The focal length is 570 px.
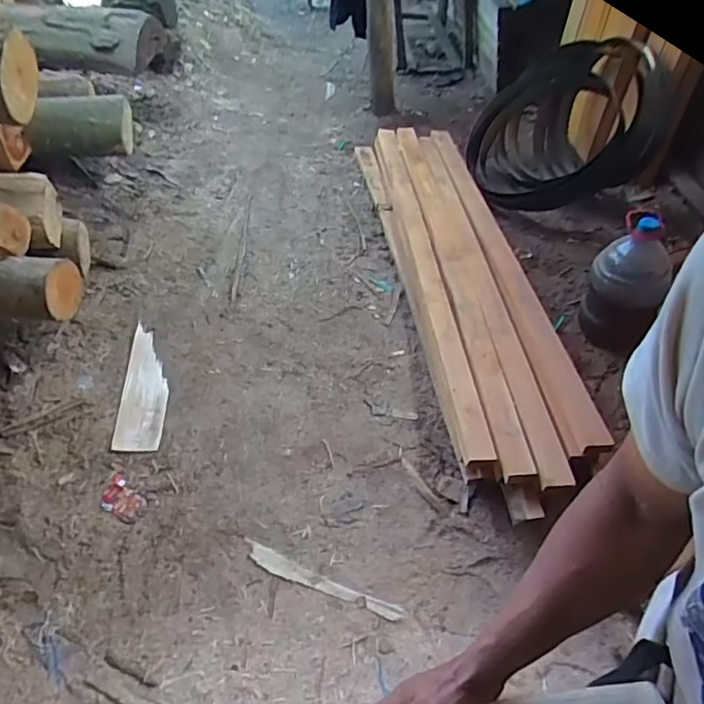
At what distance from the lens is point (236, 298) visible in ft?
6.840

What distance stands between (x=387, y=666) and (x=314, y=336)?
1024 mm

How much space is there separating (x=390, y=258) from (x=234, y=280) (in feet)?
1.993

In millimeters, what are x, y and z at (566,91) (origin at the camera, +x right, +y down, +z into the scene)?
(886, -1077, 2377)

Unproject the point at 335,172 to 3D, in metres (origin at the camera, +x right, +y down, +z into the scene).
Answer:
(-0.078, -0.846, 2.707)

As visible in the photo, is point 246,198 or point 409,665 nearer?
point 409,665

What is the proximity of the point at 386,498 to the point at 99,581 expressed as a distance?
800 millimetres

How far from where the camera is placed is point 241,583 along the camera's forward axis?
1.514 meters

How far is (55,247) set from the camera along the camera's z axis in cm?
176.1

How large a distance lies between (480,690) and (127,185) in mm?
2486

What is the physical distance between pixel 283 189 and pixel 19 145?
1047 mm

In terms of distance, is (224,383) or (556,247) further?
(556,247)

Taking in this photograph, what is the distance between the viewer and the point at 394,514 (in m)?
1.622

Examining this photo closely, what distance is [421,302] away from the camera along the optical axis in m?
1.911

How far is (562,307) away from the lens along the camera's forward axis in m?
2.011

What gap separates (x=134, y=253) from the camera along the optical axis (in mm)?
2199

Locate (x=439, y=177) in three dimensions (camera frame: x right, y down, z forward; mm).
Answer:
(351, -701, 2313)

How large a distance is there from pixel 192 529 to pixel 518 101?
204.4 cm

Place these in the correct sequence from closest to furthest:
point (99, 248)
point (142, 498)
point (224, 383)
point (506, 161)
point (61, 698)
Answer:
point (61, 698) < point (142, 498) < point (224, 383) < point (99, 248) < point (506, 161)

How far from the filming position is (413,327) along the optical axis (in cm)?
198.6

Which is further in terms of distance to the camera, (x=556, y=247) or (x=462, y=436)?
(x=556, y=247)

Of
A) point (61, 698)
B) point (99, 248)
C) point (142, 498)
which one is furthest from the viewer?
point (99, 248)

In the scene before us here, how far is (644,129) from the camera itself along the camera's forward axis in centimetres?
211.1
